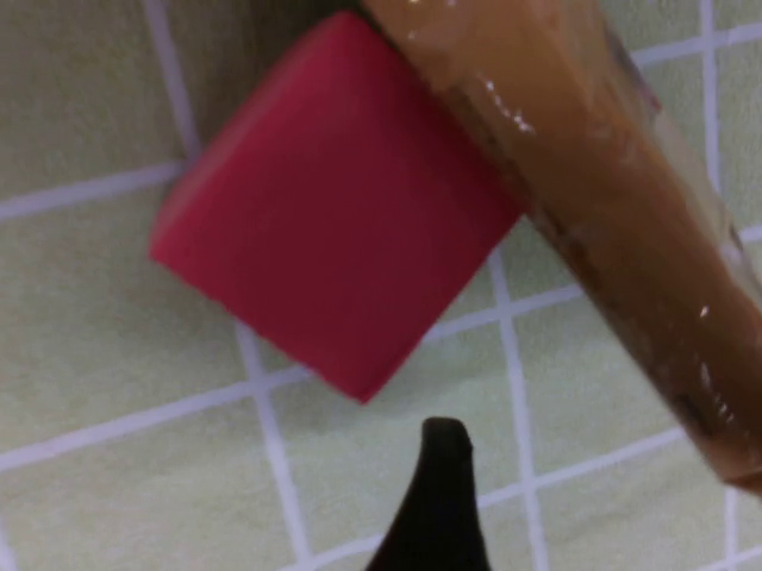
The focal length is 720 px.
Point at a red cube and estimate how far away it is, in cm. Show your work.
Pixel: (333, 225)
Opposite edges: (247, 325), (433, 97)
Span in the image = sqrt((433 - 247)**2 + (325 - 97)**2) = 294 px
Actual span ~ 3.6 cm
Distance from the camera = focal length * actual span / span in the image = 720 * 3.6 / 294 = 8.8 cm
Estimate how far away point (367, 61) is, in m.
0.084
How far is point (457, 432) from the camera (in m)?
0.105
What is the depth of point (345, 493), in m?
0.139
